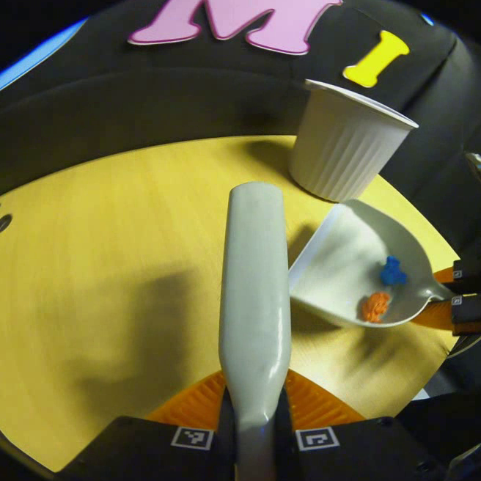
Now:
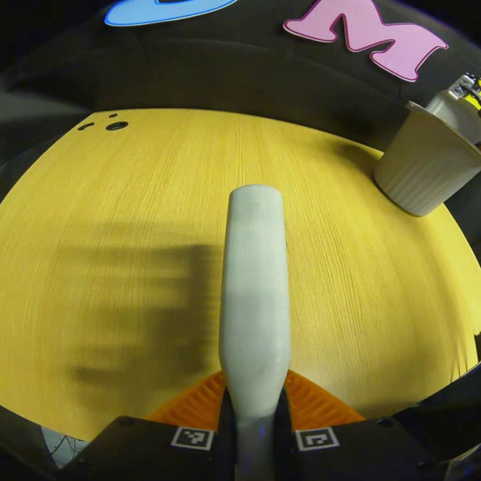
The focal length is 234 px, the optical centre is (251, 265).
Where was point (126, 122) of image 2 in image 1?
[11, 214]
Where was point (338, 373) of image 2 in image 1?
hidden
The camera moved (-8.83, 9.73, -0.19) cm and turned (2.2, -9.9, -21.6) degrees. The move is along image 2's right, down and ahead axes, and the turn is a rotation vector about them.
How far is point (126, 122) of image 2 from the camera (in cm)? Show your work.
Same point in image 1: (11, 214)
Lens distortion: too large to triangulate
Depth ≈ 37.6 cm
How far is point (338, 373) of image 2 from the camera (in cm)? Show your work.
Same point in image 1: hidden, so can't triangulate
Depth ≈ 22.3 cm
